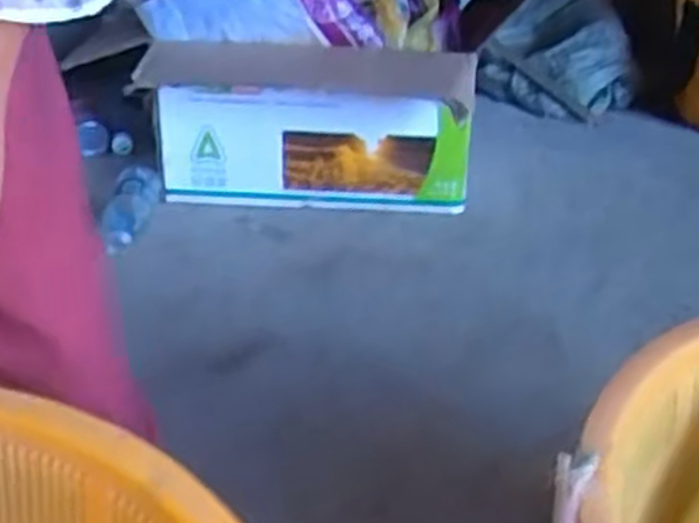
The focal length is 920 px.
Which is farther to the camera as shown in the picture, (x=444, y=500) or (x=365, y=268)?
(x=365, y=268)

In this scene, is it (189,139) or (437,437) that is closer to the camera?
(437,437)

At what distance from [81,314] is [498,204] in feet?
3.295

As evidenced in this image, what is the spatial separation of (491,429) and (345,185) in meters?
0.440

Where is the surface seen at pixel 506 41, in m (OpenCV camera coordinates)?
(0.303, -0.426, 1.762)

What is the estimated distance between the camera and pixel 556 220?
1417 mm

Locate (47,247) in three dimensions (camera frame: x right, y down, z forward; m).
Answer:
(-0.174, -0.008, 0.534)

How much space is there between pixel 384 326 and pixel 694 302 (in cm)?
39.1

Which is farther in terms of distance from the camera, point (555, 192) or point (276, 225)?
point (555, 192)

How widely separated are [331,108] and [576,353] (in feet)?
1.546

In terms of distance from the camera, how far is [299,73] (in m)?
1.122

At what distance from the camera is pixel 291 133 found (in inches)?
50.53

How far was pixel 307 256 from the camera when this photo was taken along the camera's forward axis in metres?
1.271

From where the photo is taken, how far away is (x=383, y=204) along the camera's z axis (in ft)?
4.303

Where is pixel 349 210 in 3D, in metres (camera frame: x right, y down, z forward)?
(0.000, -0.075, 1.330)

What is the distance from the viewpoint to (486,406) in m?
1.052

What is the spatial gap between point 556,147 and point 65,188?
1244 millimetres

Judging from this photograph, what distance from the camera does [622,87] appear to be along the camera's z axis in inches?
68.15

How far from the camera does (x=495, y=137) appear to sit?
162.7cm

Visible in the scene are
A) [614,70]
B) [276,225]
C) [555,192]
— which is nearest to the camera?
[276,225]

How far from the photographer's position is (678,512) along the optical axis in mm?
542

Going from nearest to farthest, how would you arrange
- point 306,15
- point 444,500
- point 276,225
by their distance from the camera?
1. point 444,500
2. point 306,15
3. point 276,225

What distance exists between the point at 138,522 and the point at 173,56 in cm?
83.2
